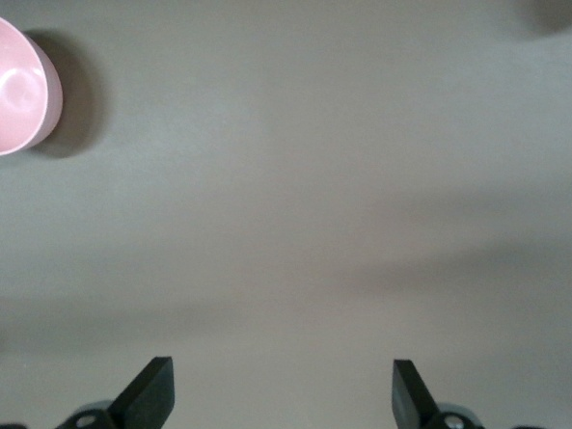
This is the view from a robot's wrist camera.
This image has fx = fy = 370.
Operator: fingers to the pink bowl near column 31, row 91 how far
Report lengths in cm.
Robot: About 44 cm from the pink bowl near column 31, row 91.
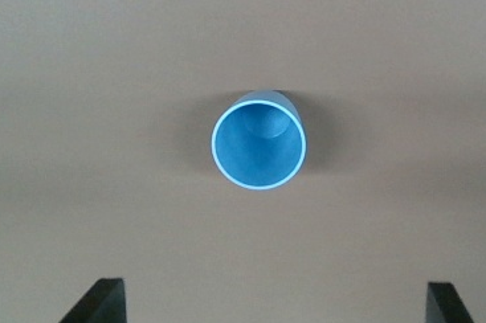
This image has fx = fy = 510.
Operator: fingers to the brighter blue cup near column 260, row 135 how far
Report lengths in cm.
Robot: About 37 cm from the brighter blue cup near column 260, row 135.
